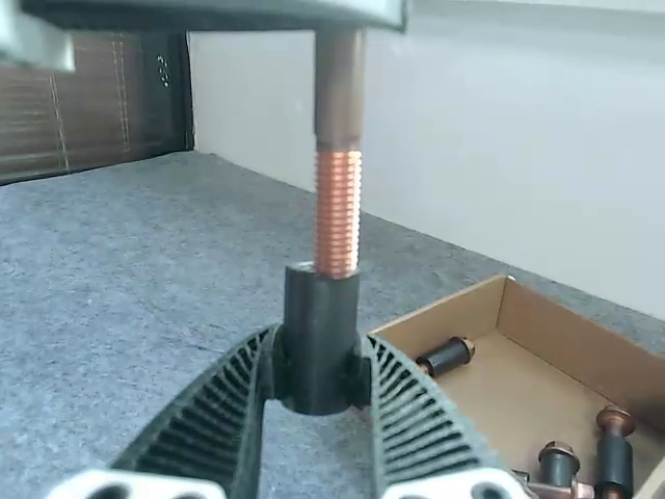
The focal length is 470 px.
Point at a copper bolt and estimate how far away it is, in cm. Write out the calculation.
Location: (613, 420)
Edges: (611, 432), (622, 408)
Span in the image = sqrt((622 - 611)**2 + (432 - 408)**2) = 26 px
True span ~ 1.7 cm
Depth = focal length * true span / span in the image = 470 * 1.7 / 26 = 30.7 cm
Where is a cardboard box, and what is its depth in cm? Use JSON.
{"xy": [546, 368], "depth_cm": 34.2}
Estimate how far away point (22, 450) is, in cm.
24.9
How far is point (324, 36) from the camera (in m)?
0.10
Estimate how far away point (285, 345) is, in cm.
11.6
